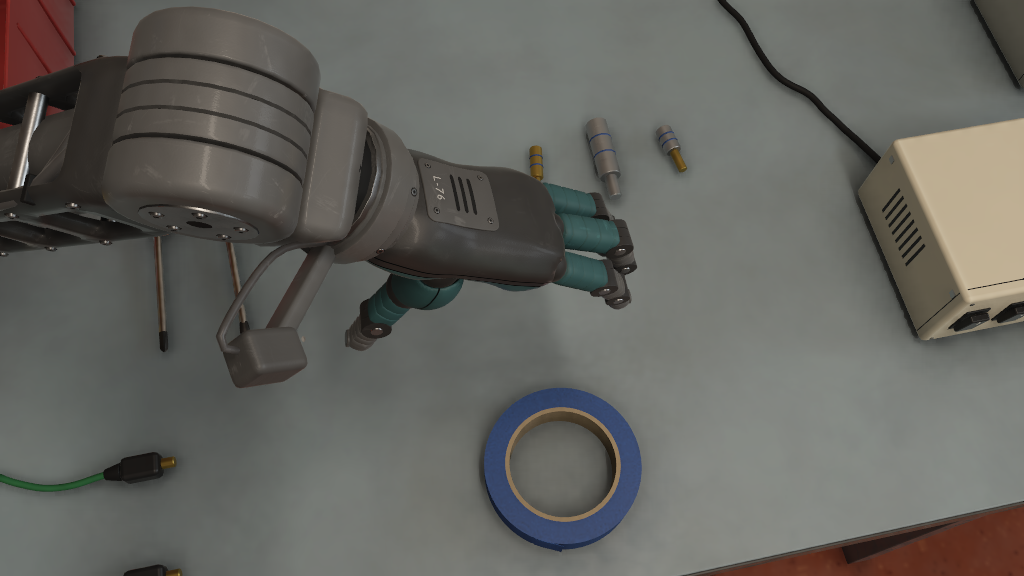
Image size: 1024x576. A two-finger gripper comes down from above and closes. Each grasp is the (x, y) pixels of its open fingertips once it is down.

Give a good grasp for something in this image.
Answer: [[581, 166], [626, 159]]

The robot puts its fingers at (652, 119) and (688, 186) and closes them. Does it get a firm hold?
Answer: Yes

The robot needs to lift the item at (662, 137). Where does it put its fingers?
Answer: [[653, 158], [689, 146]]

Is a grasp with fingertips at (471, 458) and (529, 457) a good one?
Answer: Yes

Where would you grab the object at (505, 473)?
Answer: [[595, 481], [649, 497]]

